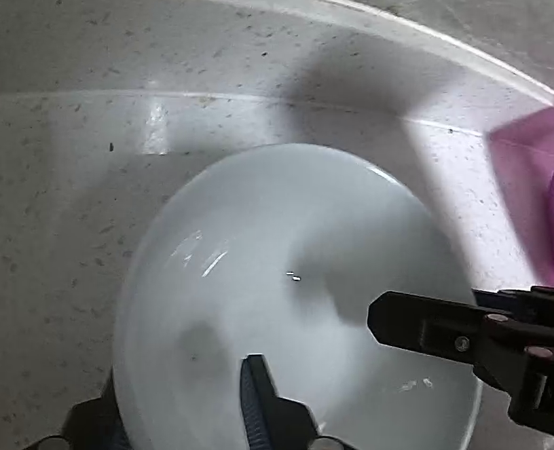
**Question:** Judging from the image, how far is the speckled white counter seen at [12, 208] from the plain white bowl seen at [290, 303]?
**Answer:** 0.125 meters

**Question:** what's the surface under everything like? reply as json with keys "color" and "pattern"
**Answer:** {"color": "off-white or light grey", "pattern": "speckled"}

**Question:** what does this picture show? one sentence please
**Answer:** a close-up looking down at a smooth, empty white bowl on a pale speckled surface, with black gripper fingers reaching in and something pinkish-purple at the right edge.

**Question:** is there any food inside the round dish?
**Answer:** no, it's empty.

